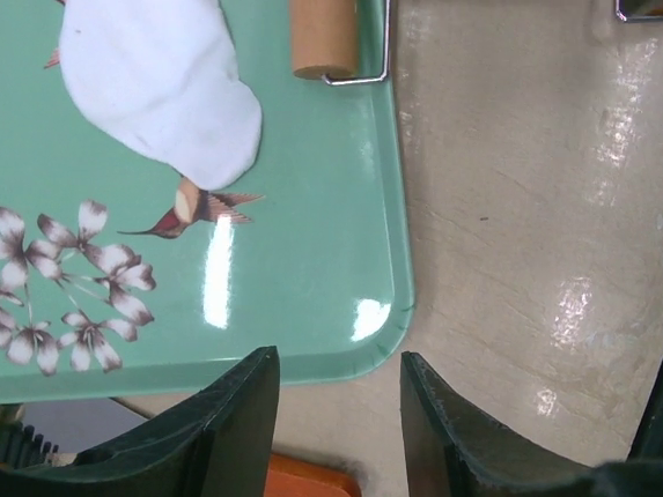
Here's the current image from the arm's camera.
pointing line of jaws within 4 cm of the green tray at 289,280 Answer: Nope.
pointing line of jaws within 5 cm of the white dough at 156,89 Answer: Nope.
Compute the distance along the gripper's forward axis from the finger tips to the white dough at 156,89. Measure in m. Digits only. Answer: 0.162
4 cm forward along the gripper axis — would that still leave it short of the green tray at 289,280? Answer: Yep.
